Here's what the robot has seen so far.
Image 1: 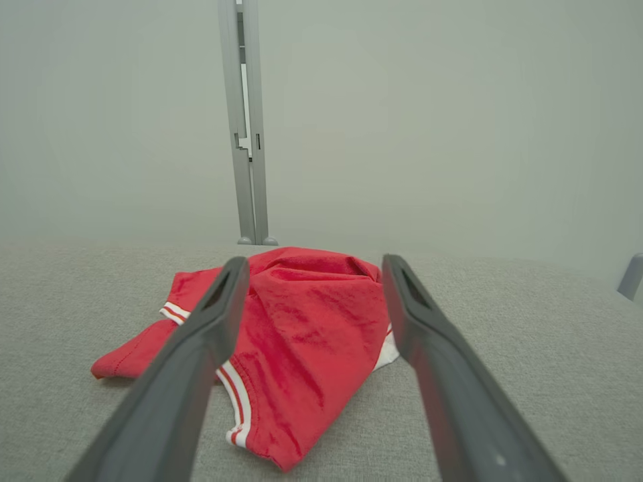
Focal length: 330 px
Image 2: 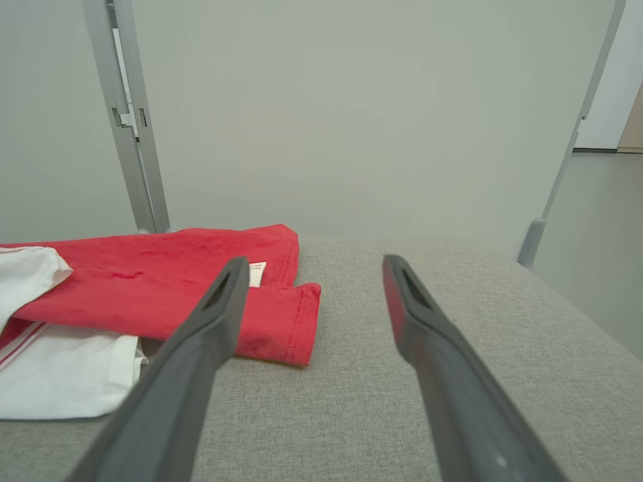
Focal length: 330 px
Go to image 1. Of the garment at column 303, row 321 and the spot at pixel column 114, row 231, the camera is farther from the spot at pixel column 114, row 231.
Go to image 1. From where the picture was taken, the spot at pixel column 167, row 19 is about 661 millimetres away.
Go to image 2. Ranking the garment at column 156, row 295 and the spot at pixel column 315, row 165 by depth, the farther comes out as the spot at pixel column 315, row 165.
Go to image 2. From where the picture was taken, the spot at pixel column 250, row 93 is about 644 millimetres away.
